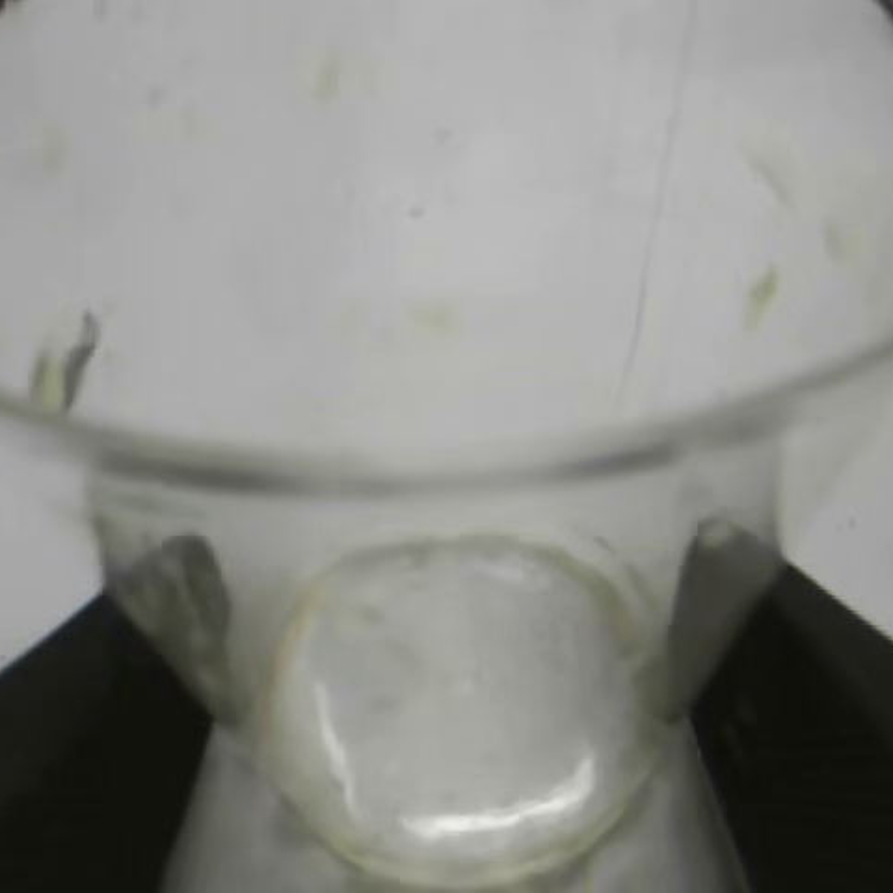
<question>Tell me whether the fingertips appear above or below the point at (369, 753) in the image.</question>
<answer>above</answer>
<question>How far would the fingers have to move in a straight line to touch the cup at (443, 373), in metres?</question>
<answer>about 0.07 metres</answer>
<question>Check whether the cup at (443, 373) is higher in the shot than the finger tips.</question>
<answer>yes</answer>
